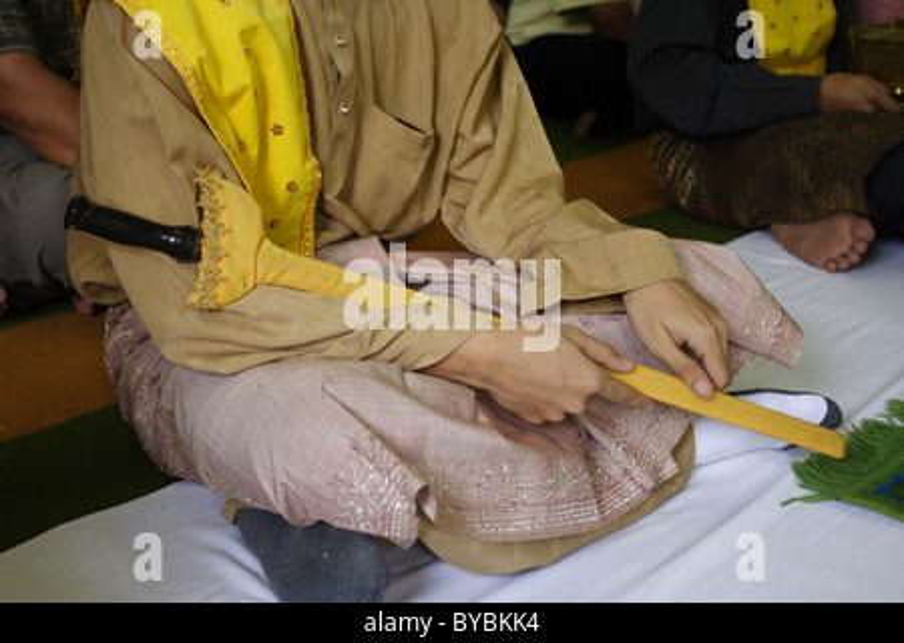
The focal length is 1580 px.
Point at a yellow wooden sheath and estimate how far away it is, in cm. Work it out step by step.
Position in the image: (734, 410)
Endpoints: (609, 372), (846, 447)
Apparent size = √((846 − 609)² + (447 − 372)²) = 249 px
True size ≈ 24.1 cm
Depth = focal length × true size / apparent size = 1580 × 24.1 / 249 = 152.9 cm
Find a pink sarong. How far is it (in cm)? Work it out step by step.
Position in the image: (426, 429)
Endpoints: (149, 447), (794, 362)
Apparent size = √((794 − 149)² + (447 − 362)²) = 651 px
True size ≈ 60.3 cm
Depth = focal length × true size / apparent size = 1580 × 60.3 / 651 = 146.4 cm
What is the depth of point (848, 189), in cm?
223.5
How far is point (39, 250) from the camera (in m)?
2.163
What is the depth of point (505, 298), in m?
1.604
